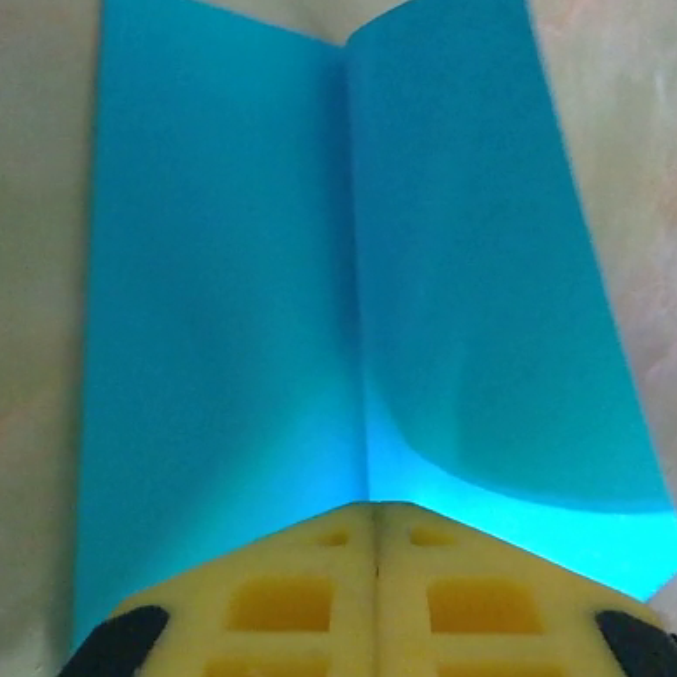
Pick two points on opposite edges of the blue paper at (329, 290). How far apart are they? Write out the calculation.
Actual span ≈ 6.1 cm
Endpoints: (88, 309), (596, 270)
Span in pixels = √((596 - 88)² + (309 - 270)²) = 509 px
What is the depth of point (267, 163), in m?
0.094
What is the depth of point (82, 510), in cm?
8.5
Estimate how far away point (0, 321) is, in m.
0.073
